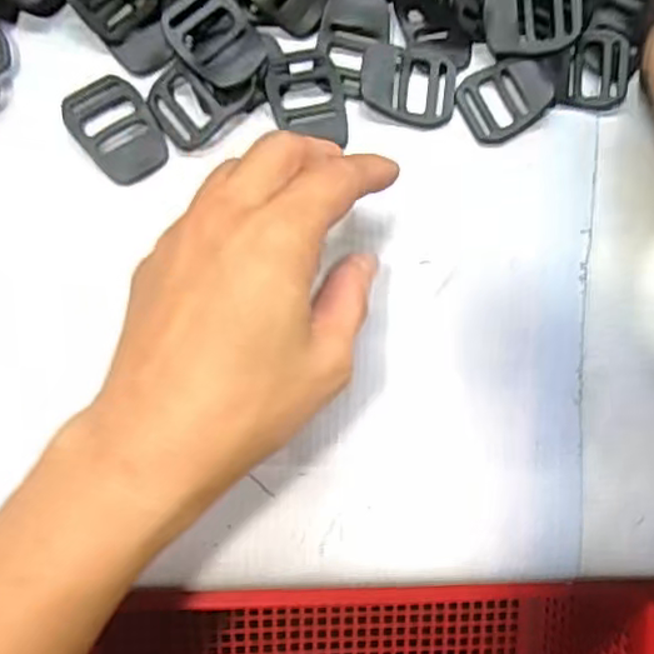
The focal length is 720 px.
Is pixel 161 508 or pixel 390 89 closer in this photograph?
pixel 161 508

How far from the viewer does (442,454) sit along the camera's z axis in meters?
0.285

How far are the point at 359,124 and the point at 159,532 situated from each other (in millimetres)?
187

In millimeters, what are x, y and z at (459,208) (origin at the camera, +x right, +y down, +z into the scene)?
(56, -46, 308)

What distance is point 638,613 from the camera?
309 mm

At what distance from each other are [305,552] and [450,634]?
0.175m

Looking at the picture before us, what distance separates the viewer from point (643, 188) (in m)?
0.316

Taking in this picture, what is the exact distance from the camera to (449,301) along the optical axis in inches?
11.76

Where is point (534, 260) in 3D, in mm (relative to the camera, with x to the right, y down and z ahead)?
(87, -26, 303)

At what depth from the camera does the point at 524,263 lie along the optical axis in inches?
11.90

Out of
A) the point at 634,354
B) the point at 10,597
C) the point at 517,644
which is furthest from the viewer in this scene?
the point at 517,644

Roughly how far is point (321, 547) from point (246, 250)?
0.394 feet

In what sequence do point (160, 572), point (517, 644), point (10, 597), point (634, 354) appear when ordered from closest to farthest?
point (10, 597) → point (160, 572) → point (634, 354) → point (517, 644)

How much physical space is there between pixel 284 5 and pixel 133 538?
0.221 m

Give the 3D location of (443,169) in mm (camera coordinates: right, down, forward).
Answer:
(50, -62, 312)

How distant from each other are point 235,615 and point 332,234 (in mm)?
219

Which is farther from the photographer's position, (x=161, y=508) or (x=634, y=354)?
(x=634, y=354)

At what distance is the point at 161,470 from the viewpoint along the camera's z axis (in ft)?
0.657

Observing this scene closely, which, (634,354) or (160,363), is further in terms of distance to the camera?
(634,354)

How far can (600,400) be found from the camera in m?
0.294

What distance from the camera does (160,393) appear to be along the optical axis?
206mm

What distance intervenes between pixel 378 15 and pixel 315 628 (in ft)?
0.994

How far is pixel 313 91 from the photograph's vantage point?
0.317 meters
